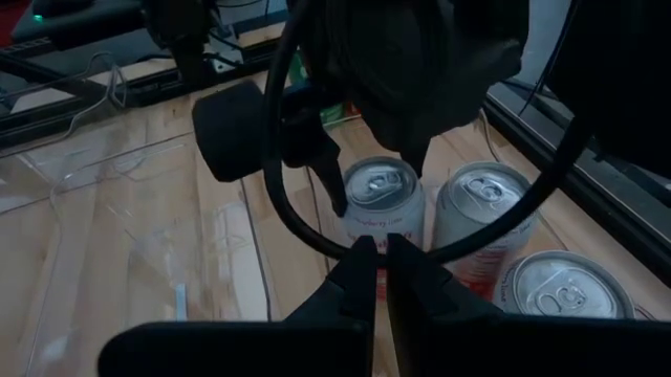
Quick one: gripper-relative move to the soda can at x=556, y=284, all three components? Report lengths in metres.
0.107 metres to the right, 0.056 metres down, 0.057 metres forward.
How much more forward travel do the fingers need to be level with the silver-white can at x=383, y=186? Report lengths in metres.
Approx. 0.127 metres.
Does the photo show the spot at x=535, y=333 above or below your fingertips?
Below.
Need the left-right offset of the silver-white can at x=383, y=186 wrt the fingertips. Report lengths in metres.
0.020 metres to the right.
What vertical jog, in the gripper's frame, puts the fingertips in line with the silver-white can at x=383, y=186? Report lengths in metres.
0.025 metres down.
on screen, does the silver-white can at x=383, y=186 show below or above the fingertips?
Above.
